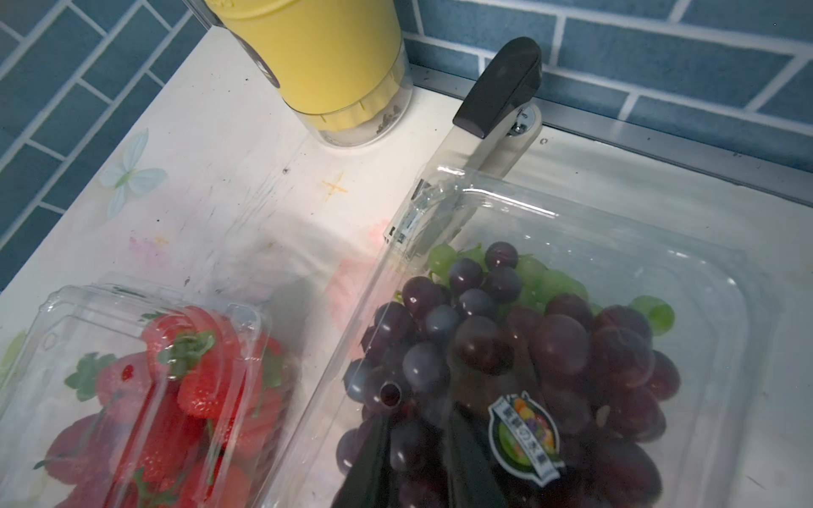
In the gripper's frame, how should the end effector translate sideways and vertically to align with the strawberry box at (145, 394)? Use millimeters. Left 150 mm / down 45 mm
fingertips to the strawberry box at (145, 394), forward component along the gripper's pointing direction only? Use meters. About 0.049 m
